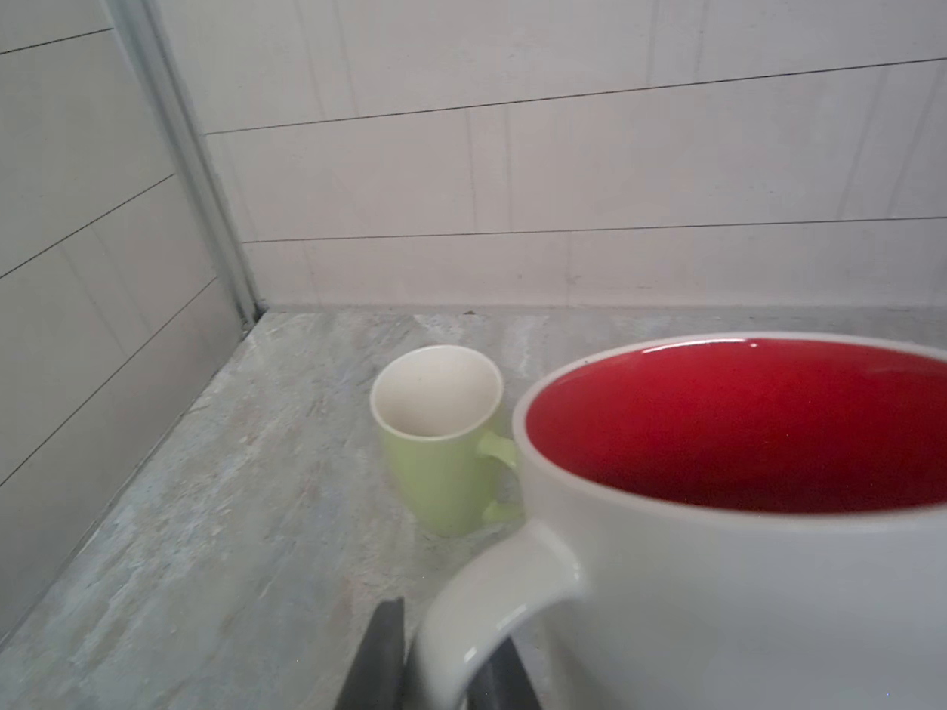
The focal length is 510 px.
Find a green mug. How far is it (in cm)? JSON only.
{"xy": [439, 390], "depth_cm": 35.0}
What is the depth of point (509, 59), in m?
0.47
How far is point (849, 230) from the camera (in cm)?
46.6
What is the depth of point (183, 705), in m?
0.29
